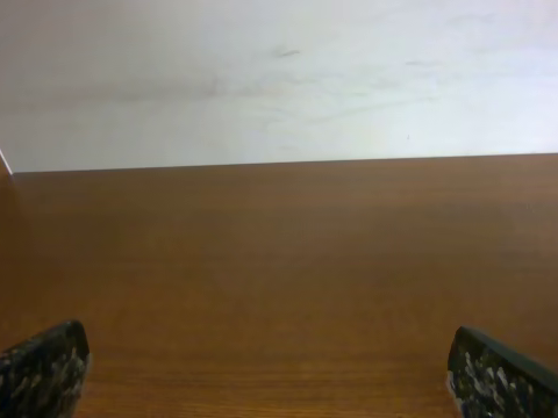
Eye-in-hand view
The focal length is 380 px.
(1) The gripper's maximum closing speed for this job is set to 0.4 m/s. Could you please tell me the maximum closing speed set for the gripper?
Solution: The maximum closing speed is set to 0.4 m/s.
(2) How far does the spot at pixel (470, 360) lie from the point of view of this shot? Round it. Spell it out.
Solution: three inches
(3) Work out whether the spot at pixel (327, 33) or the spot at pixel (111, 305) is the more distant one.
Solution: the spot at pixel (327, 33)
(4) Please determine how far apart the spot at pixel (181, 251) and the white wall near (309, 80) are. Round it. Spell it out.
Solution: twelve inches
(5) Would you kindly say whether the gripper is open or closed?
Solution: The gripper is open, with its two fingers wide apart.
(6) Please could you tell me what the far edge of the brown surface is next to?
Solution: A white wall
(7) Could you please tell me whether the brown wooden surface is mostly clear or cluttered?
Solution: Mostly clear
